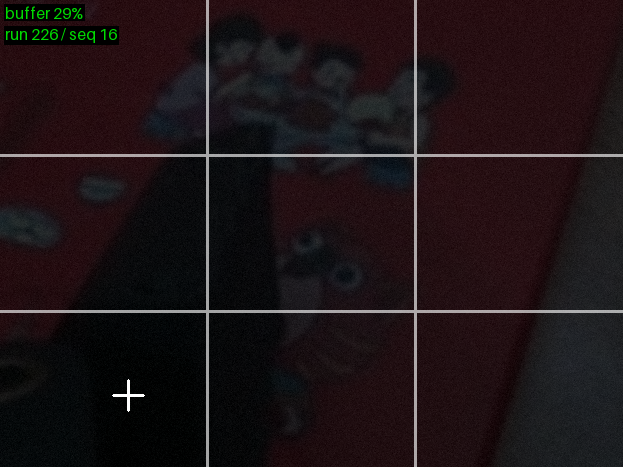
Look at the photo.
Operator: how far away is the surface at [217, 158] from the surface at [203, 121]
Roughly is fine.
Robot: 4 cm
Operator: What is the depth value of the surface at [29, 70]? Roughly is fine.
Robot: 13 cm
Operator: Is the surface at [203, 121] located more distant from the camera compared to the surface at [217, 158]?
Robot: Yep
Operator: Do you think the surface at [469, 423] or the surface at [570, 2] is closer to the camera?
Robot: The surface at [469, 423]
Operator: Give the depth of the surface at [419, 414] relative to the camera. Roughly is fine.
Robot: 10 cm
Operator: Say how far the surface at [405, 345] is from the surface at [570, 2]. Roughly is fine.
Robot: 5 cm
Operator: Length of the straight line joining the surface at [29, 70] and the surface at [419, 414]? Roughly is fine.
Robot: 7 cm
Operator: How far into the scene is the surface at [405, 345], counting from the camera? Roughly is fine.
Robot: 11 cm
